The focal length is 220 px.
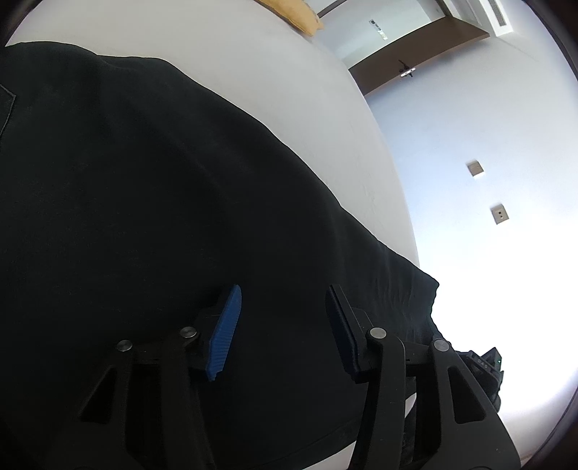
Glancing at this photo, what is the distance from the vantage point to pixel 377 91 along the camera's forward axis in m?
1.814

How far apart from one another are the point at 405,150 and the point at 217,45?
158.1 centimetres

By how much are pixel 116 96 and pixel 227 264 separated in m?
0.150

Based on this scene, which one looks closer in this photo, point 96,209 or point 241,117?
point 96,209

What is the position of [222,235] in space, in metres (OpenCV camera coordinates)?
(-0.038, 0.002, 0.135)

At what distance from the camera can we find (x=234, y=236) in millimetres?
140

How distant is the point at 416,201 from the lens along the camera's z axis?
4.014 feet

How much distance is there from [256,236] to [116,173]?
101 millimetres

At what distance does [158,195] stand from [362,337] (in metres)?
0.128

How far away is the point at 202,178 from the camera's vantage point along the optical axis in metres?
0.136

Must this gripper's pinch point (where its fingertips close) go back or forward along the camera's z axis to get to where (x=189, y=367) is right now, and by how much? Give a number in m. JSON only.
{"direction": "back", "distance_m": 0.072}

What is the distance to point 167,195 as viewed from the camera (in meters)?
0.119

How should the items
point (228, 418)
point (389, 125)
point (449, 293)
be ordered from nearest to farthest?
point (228, 418) < point (449, 293) < point (389, 125)

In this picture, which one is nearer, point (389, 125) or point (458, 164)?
point (458, 164)

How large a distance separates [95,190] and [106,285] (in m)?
0.053

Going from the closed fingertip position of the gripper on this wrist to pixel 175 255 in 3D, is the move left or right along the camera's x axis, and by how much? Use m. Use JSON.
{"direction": "left", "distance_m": 0.060}

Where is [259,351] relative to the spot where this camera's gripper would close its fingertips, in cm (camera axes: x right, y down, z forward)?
(-1.4, 3.8, -0.9)

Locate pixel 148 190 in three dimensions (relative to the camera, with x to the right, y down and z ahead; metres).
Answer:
(-0.079, -0.024, 0.112)

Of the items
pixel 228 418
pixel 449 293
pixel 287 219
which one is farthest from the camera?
pixel 449 293

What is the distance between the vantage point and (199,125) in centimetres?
14.9

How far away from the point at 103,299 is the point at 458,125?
187.8cm

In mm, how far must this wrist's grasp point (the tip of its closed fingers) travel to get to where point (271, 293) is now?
16

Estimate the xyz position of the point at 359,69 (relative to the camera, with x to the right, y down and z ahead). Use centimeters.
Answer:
(92.8, -197.9, 208.8)

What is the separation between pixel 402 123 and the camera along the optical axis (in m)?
1.516

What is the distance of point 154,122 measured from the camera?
4.83 inches

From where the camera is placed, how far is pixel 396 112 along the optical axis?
1600 millimetres

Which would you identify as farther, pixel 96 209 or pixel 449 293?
pixel 449 293
